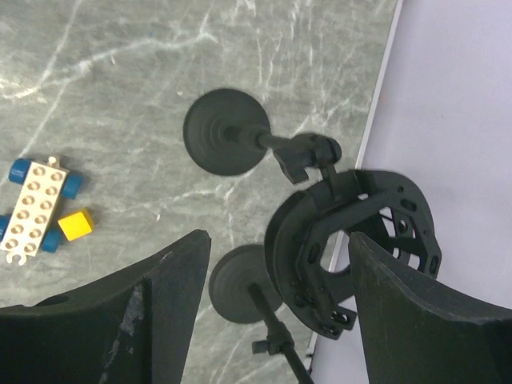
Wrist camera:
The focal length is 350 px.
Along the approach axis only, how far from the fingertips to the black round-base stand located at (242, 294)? around 0.116m
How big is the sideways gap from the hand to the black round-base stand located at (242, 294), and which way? 0.060m to the left
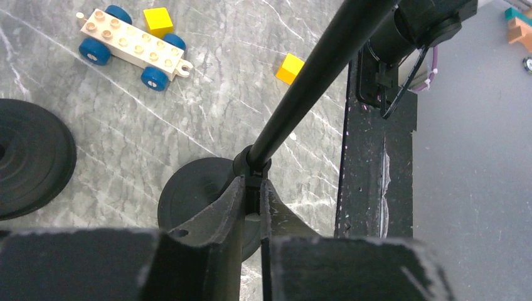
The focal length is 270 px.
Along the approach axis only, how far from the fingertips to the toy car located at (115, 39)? around 0.182m
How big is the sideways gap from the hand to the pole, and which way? 0.030m to the right
